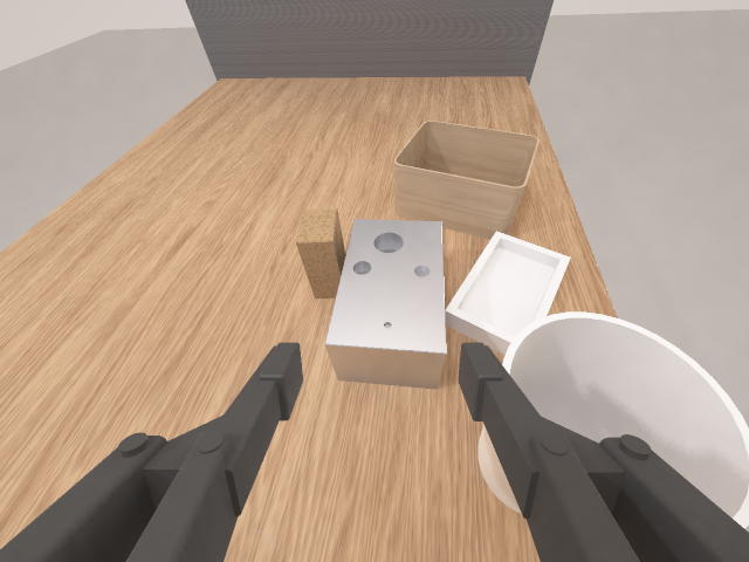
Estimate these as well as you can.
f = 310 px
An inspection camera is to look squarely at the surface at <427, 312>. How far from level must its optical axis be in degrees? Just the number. 90
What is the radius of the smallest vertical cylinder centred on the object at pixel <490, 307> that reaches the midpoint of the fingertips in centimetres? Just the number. 15.8
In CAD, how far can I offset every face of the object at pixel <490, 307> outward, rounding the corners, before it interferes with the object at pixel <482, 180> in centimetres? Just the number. 0.7
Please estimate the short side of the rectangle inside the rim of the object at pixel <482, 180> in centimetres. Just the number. 9.6
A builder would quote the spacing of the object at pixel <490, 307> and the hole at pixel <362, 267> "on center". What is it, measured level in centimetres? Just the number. 12.0
